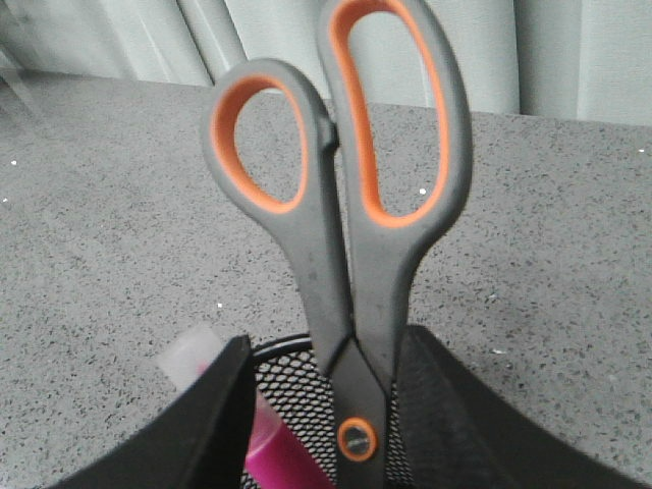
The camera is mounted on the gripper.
> Relative to the hand, does the pink pen @ (279, 463) fall on the left or right?
To grasp the pink pen @ (279, 463), the jaws have to slide left.
> Determine how far the end effector tips are from the scissors. Answer in m.
Straight-line range from the fingertips to the scissors: 0.014 m.
> As the gripper's camera sees it, which way, up or down, to aim at the pink pen @ (279, 463)?
In the camera picture, the vertical way to aim at the pink pen @ (279, 463) is down.
